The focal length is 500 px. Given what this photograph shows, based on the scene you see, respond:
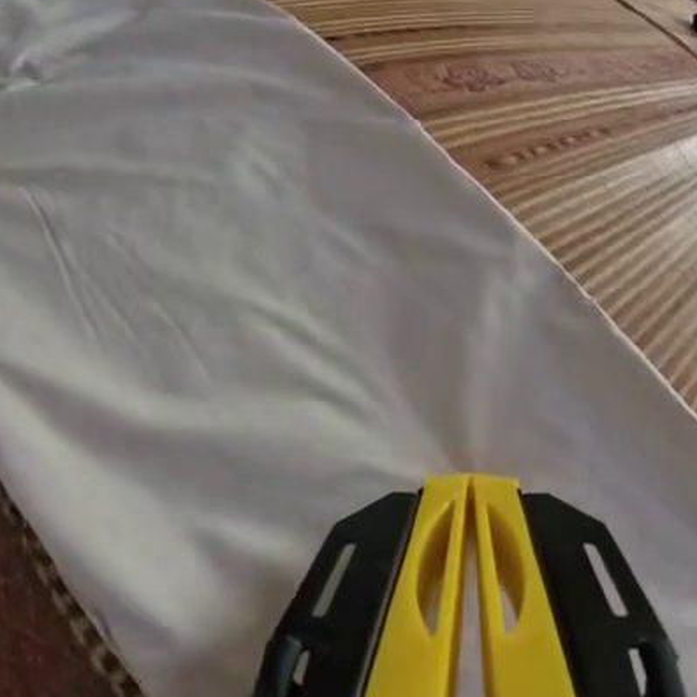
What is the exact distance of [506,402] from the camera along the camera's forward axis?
0.244m

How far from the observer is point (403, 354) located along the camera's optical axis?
25.3cm

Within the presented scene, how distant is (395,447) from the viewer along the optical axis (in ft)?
0.737

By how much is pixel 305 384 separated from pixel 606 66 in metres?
0.663

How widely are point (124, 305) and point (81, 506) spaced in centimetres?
10.1

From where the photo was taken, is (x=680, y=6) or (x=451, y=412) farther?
(x=680, y=6)

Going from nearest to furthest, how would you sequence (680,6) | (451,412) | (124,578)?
(124,578), (451,412), (680,6)

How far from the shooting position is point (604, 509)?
217 millimetres

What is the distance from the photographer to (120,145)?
31.1cm

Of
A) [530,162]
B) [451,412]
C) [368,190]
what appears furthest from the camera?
[530,162]

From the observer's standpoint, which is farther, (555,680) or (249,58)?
(249,58)

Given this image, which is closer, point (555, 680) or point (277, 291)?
point (555, 680)

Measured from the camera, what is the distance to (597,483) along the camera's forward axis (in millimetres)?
225

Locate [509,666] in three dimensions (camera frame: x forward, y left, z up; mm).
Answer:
(60, -22, -45)

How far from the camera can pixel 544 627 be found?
0.064 m

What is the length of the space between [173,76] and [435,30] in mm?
331

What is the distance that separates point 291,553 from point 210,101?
307 millimetres

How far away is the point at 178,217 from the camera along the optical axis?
283mm

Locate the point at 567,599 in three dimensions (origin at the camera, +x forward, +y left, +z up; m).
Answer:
(0.069, -0.035, -0.040)

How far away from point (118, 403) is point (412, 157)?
234 mm

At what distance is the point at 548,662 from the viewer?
5.8 centimetres

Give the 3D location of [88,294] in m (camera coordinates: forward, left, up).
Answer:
(0.251, 0.136, 0.031)

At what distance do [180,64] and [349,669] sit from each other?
0.426 m
